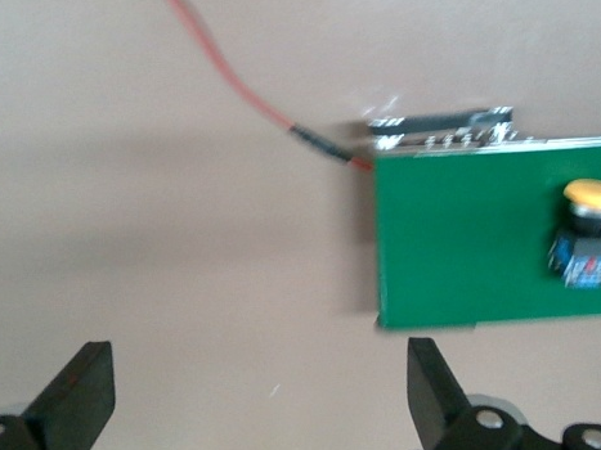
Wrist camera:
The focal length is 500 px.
[request] From the jaws, how far left or right is the yellow button at (592, 194)? No need to be exact.
[reply] The lateral move that lines the hand up with the yellow button at (592, 194) is 238 millimeters right.
[request] tcp to the yellow button at (592, 194) along the approach axis, how far
No need to be exact.
[reply] Ignoring sideways offset, the yellow button at (592, 194) is ahead of the fingertips along the gripper's axis by 217 millimeters.
